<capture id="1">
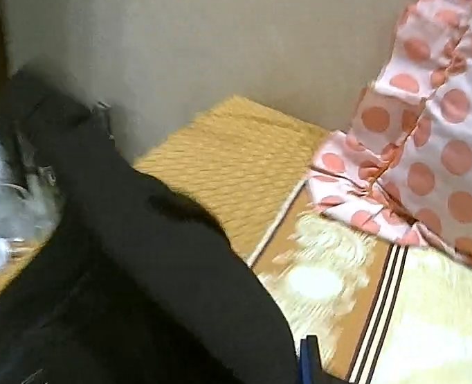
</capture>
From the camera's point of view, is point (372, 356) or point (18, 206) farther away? Point (18, 206).
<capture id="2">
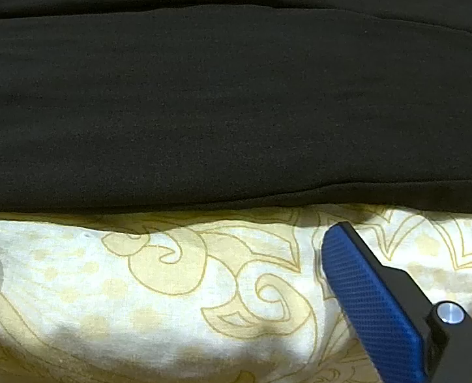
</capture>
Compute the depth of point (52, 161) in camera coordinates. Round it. 5in.
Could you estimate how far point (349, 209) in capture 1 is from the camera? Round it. 14in.
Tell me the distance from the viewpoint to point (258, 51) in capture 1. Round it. 20in.
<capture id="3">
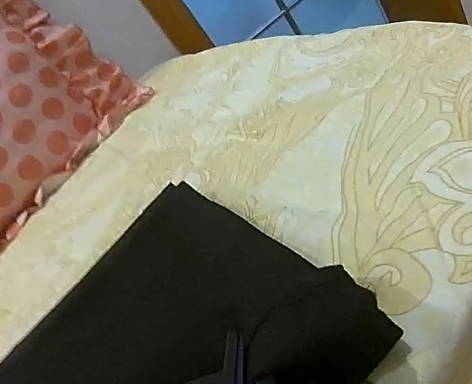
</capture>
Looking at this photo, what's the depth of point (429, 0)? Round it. 48in.
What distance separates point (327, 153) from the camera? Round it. 8in.
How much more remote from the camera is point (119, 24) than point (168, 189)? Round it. 16in.
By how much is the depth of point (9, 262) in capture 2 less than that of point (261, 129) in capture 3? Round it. 6in.
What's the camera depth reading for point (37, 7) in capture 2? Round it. 8in.
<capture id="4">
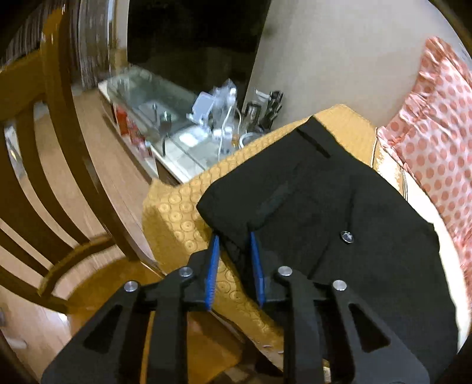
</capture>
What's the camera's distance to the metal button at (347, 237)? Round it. 5in.
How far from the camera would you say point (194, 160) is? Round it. 23in.
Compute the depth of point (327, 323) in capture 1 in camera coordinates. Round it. 11in.
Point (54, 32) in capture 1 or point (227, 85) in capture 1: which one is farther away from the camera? Point (54, 32) in capture 1.
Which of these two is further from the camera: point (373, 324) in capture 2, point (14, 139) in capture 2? Point (14, 139) in capture 2.
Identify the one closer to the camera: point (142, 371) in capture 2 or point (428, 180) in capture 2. Point (142, 371) in capture 2.
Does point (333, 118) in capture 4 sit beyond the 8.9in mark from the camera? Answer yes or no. Yes.
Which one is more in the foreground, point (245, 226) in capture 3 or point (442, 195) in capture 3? Point (442, 195) in capture 3.
